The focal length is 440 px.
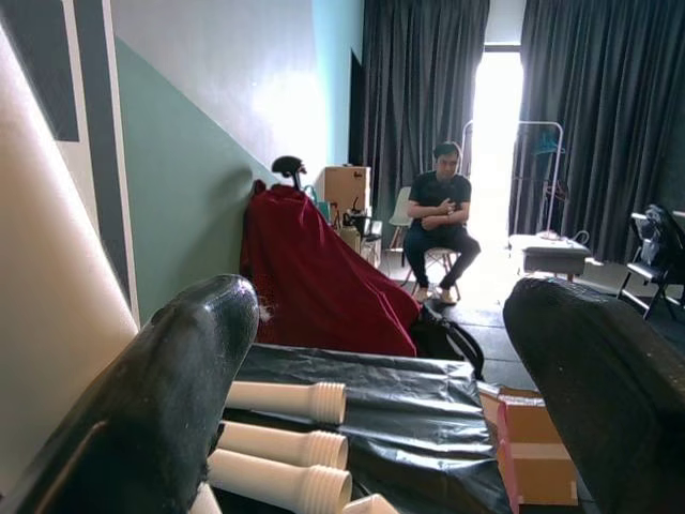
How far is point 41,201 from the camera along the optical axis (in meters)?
0.070

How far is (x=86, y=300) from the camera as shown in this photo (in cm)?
7.1

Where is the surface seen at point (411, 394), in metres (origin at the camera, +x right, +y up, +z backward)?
(0.090, -0.200, -0.649)

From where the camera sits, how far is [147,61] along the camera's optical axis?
0.910 meters

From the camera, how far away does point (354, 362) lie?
0.757 metres

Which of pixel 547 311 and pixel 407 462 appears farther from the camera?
pixel 407 462

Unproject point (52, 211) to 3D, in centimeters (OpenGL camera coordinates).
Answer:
(-5.0, 0.9, -7.1)

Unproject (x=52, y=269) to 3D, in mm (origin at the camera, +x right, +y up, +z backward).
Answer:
(-49, -1, -69)

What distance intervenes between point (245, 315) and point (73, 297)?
3.4 cm

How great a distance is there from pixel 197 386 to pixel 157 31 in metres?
1.090

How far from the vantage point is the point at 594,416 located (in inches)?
2.81

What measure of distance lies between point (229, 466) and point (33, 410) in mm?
431

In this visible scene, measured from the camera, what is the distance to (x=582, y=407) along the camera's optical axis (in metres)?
0.074

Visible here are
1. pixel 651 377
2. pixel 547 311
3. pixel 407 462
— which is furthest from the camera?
pixel 407 462

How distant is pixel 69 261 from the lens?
0.232ft

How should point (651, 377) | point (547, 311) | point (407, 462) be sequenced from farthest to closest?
point (407, 462), point (547, 311), point (651, 377)

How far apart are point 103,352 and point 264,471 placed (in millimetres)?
417

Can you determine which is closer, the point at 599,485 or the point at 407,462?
the point at 599,485

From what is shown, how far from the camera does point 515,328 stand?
9.7 centimetres

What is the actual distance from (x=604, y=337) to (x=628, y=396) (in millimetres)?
10

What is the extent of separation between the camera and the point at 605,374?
6.9 centimetres

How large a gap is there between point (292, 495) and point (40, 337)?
41.4cm
